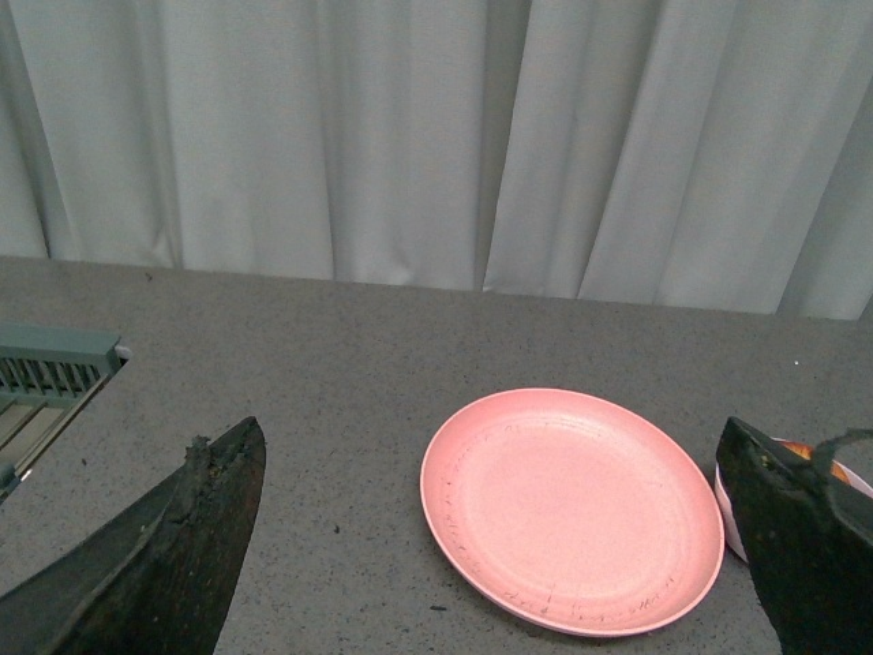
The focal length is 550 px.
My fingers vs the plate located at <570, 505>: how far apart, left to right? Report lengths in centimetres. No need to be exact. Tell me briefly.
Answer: About 10 cm right, I think.
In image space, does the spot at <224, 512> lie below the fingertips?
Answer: Yes.
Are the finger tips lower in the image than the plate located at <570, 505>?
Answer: No.
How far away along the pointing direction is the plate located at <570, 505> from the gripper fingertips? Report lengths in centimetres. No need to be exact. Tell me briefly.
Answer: Close to 22 cm.
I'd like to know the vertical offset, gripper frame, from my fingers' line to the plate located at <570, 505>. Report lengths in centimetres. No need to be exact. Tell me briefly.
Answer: 26 cm down.
